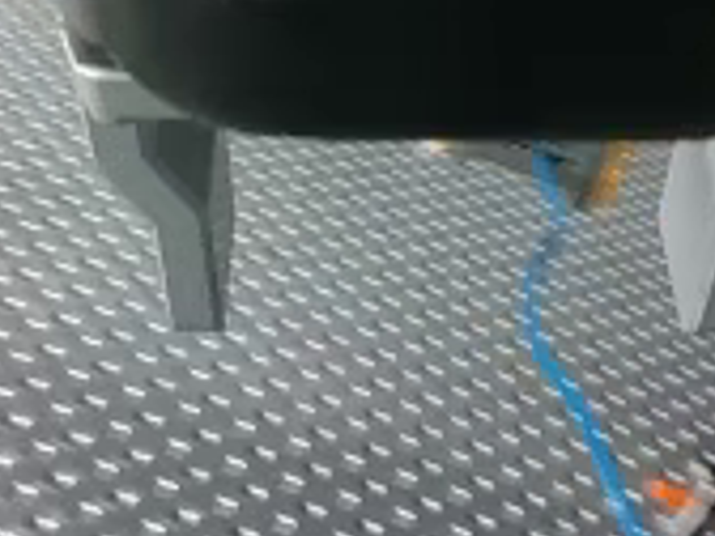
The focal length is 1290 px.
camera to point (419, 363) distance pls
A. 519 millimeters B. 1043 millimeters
A. 519 millimeters
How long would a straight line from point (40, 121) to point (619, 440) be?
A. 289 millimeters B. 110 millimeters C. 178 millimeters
A. 289 millimeters
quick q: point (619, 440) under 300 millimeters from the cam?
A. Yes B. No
B. No
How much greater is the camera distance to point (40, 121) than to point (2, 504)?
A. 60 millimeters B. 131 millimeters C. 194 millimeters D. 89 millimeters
C. 194 millimeters
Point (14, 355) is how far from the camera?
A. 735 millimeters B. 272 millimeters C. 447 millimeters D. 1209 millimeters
C. 447 millimeters
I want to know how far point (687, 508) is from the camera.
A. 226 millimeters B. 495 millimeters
A. 226 millimeters
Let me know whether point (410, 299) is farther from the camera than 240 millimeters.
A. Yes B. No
A. Yes
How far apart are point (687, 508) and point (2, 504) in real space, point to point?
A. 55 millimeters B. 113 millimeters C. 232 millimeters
C. 232 millimeters
